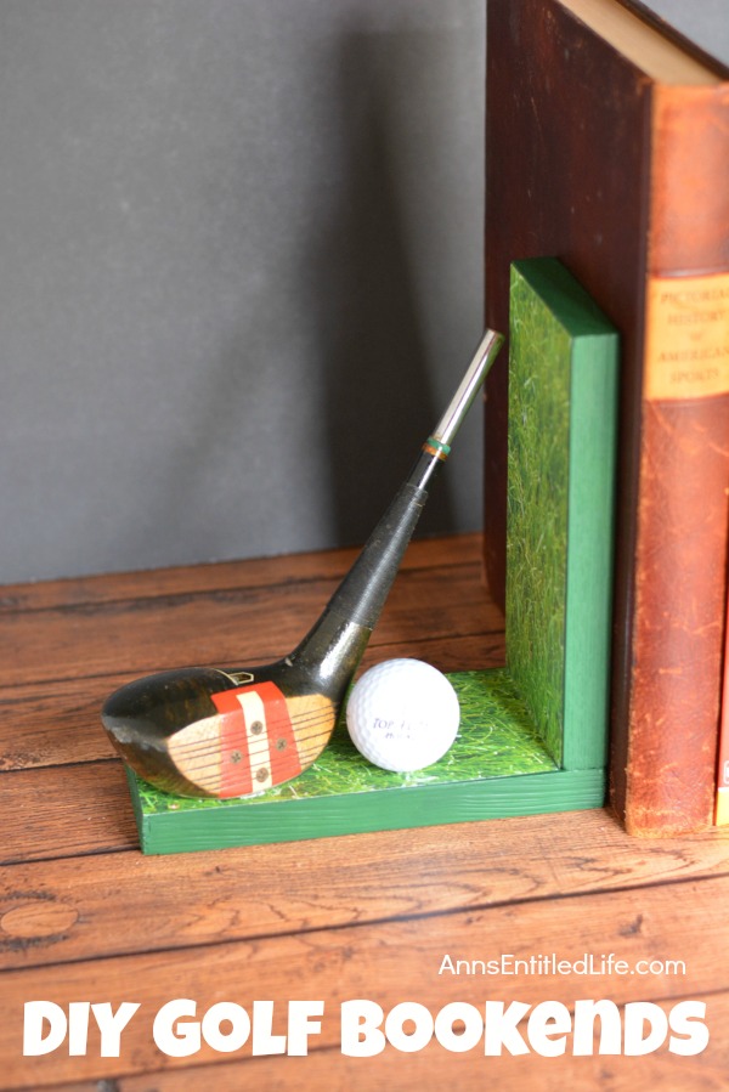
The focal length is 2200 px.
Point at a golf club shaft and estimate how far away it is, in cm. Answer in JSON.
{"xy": [399, 518], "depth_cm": 85.9}
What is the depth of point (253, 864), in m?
0.821
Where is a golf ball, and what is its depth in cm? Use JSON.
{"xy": [402, 714], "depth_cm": 82.5}
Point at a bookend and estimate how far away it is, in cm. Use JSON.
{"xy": [546, 622], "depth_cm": 84.7}
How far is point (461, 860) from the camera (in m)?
0.821
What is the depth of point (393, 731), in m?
0.827
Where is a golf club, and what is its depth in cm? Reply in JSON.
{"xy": [292, 688], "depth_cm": 84.0}
